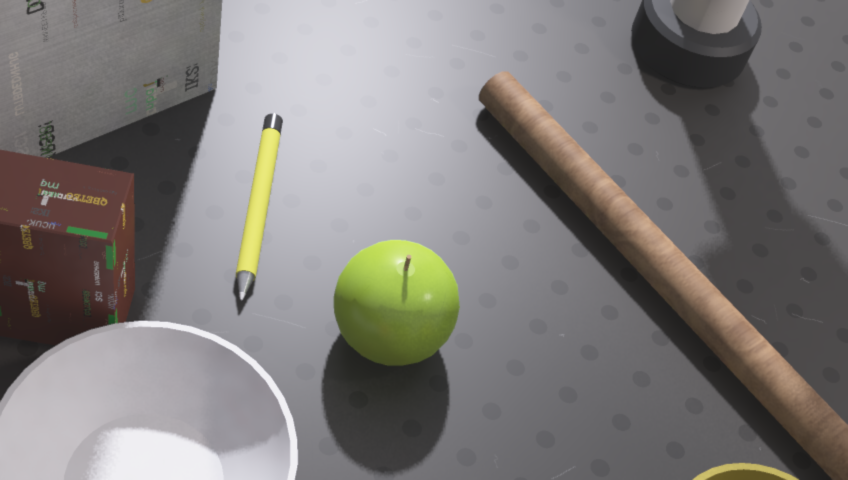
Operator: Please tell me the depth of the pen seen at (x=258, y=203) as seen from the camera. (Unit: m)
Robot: 0.698 m
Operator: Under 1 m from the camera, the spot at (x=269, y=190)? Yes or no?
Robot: yes
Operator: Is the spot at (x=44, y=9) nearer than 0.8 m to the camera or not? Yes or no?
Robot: yes
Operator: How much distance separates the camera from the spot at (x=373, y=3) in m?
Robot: 0.823 m
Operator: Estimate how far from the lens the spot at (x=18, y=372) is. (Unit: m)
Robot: 0.626 m
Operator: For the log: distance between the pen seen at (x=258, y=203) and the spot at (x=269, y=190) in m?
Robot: 0.013 m
